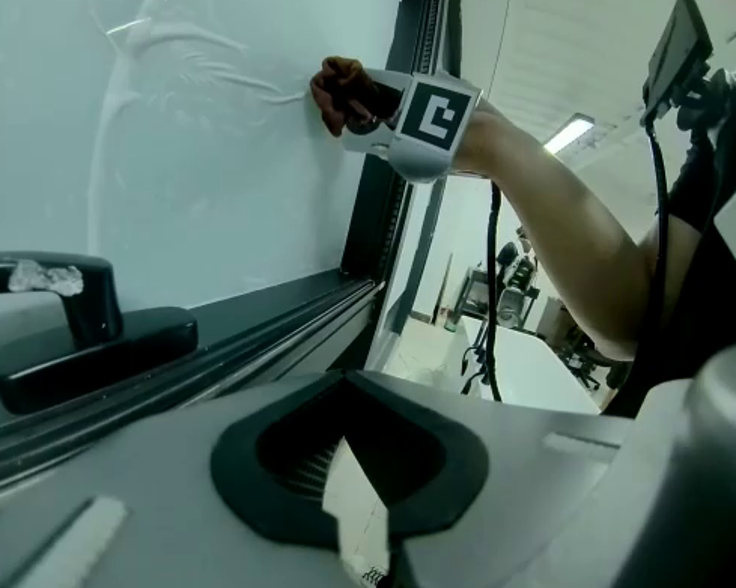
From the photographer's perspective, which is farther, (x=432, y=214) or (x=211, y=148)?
(x=432, y=214)

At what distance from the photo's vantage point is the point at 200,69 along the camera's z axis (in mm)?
85

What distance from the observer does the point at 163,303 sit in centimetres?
13.5

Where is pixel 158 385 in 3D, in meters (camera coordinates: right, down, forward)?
(-0.109, 0.053, 0.090)

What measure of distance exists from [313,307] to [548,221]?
23.9cm

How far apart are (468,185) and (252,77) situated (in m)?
3.275

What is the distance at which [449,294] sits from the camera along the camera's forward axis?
3.323 m

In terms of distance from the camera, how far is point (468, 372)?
1.233 metres

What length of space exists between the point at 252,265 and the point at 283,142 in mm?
136

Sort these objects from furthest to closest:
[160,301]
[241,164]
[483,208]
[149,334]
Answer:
[483,208], [241,164], [160,301], [149,334]

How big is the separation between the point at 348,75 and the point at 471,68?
2256 mm

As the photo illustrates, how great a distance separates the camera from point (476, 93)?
0.371 feet

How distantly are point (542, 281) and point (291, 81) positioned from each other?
4.255m

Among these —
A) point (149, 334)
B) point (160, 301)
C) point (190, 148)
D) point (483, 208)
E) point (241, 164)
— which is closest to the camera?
point (149, 334)

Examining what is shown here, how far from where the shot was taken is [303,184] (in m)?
0.251

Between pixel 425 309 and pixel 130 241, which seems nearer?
pixel 130 241

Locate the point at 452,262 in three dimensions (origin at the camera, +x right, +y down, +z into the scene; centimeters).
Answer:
(119.7, -42.9, 313.9)

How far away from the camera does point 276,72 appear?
5.55 inches

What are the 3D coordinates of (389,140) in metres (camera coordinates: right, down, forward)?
(0.021, -0.129, 0.167)

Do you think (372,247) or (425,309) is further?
(425,309)

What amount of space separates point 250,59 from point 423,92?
0.476ft

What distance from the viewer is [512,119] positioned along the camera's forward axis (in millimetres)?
2097

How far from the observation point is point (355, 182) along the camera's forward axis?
1.285 feet
